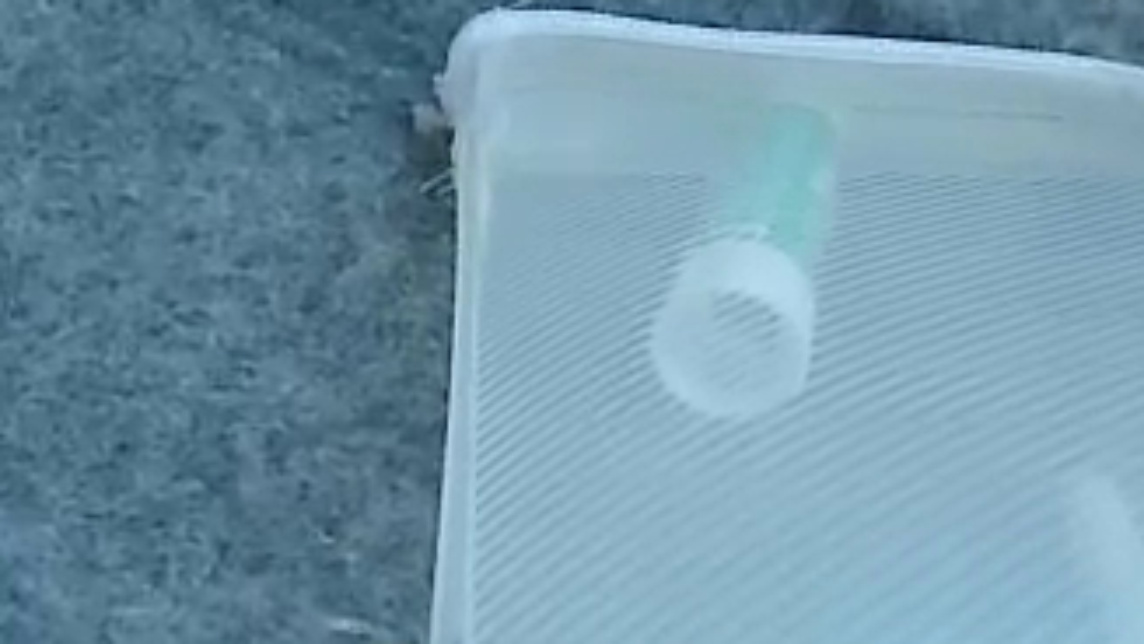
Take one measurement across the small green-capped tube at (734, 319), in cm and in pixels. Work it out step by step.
Actual size ≈ 4.4 cm
Edges: (724, 416), (755, 144)
Size in the image = √((755 - 724)² + (416 - 144)²) = 274 px
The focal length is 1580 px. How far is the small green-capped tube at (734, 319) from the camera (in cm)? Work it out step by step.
Depth = focal length · actual size / size in the image = 1580 · 4.4 / 274 = 25.4 cm
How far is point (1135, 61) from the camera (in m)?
0.260
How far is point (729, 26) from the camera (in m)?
0.263
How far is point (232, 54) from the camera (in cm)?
26.8
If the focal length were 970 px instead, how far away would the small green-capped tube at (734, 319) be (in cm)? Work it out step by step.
Depth = focal length · actual size / size in the image = 970 · 4.4 / 274 = 15.6 cm
